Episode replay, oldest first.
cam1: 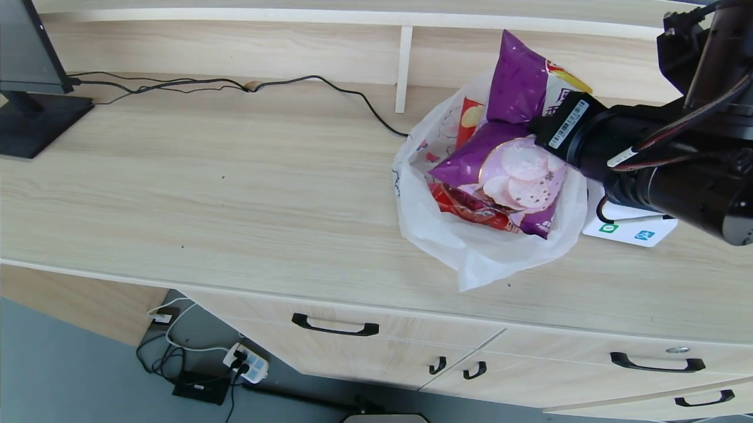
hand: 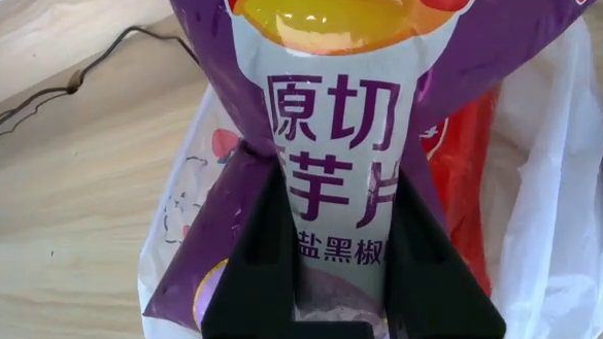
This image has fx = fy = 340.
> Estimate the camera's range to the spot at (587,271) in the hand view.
The distance between the lens and the spot at (587,271) in the hand view is 0.129 m.
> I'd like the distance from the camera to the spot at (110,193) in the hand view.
The camera's distance to the spot at (110,193) in the hand view comes out to 0.427 m.
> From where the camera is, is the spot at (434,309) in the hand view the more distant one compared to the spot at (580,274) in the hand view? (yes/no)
no
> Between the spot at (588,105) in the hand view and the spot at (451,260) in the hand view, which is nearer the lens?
Comparing the spot at (451,260) in the hand view with the spot at (588,105) in the hand view, the nearer to the camera is the spot at (451,260) in the hand view.
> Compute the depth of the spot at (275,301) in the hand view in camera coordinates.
Along the camera's viewing axis, the spot at (275,301) in the hand view is 0.069 m out.
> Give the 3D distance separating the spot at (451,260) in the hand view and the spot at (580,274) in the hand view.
The distance separating the spot at (451,260) in the hand view and the spot at (580,274) in the hand view is roughly 0.096 m.
